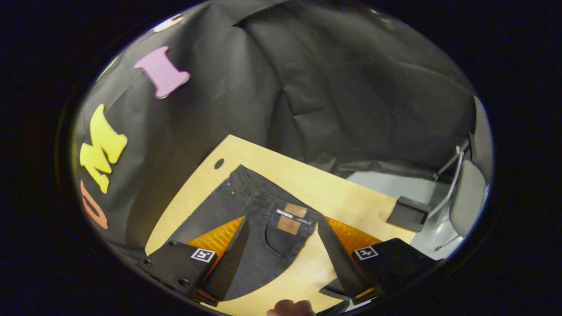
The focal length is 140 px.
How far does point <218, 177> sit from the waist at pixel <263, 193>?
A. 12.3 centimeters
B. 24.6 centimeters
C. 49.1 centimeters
B. 24.6 centimeters
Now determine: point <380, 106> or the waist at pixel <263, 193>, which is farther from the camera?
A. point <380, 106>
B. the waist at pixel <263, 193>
A. point <380, 106>
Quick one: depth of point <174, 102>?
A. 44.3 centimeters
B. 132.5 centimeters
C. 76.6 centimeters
A. 44.3 centimeters
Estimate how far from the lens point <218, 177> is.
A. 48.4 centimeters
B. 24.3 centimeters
A. 48.4 centimeters
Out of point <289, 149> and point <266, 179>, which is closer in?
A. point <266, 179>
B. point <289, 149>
A. point <266, 179>
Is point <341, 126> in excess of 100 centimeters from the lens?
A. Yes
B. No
B. No
